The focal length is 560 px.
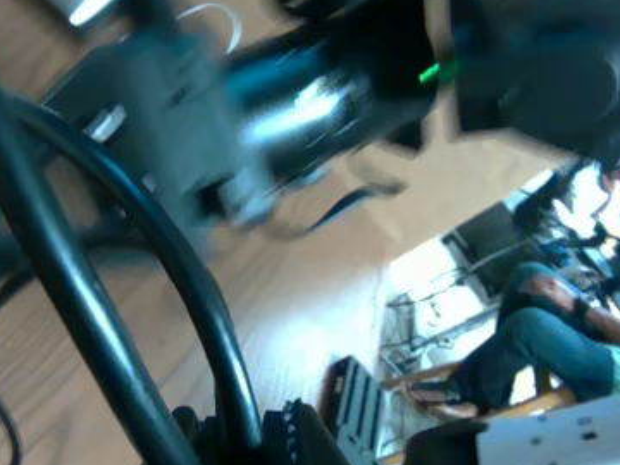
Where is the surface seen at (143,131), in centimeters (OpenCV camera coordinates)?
(-4.6, -2.8, 14.9)

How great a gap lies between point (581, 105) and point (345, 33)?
0.083 meters

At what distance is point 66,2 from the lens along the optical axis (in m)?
0.179

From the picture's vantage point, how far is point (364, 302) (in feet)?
2.436

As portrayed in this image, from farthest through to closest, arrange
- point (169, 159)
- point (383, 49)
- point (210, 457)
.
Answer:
point (383, 49) > point (169, 159) > point (210, 457)

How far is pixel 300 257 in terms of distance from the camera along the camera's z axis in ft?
2.220

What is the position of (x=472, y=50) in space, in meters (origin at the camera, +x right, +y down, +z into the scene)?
(0.054, -0.061, 0.195)

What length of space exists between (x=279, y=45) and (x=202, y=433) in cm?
15.5

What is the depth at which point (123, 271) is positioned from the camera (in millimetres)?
441

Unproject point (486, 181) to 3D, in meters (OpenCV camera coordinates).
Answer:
(0.253, -0.074, 0.853)

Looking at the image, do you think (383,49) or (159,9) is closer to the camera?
(159,9)

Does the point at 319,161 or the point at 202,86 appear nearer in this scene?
the point at 202,86

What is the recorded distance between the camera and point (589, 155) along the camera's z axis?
0.205 m

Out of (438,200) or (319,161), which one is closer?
(319,161)

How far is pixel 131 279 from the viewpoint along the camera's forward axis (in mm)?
442

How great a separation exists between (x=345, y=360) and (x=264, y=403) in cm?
15.2

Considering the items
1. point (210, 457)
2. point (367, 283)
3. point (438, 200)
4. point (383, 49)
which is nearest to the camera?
point (210, 457)

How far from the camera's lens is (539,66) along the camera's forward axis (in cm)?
18.9

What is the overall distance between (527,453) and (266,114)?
0.905 ft

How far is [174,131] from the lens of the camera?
157 millimetres

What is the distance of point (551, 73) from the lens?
189mm

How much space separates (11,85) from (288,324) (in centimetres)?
34.7

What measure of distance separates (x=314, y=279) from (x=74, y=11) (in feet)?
1.694
